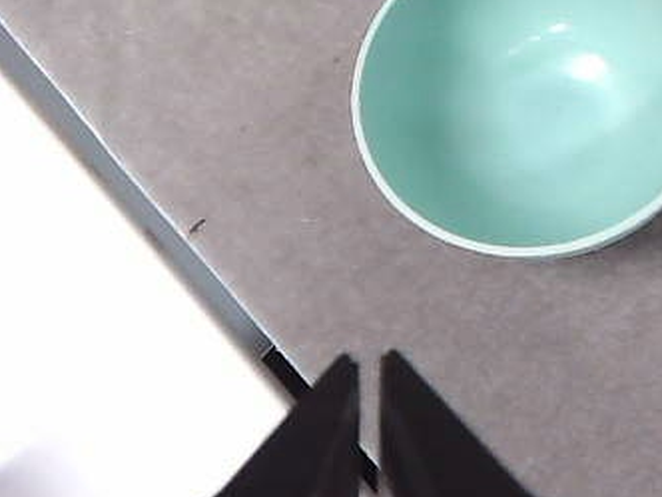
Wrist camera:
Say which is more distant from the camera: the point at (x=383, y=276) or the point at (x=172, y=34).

the point at (x=172, y=34)

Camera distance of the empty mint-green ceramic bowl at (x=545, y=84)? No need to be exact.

about 13 inches

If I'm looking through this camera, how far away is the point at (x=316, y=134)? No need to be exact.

about 15 inches

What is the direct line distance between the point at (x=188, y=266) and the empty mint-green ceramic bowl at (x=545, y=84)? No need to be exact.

about 6 inches

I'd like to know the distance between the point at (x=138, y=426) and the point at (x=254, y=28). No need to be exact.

about 7 inches

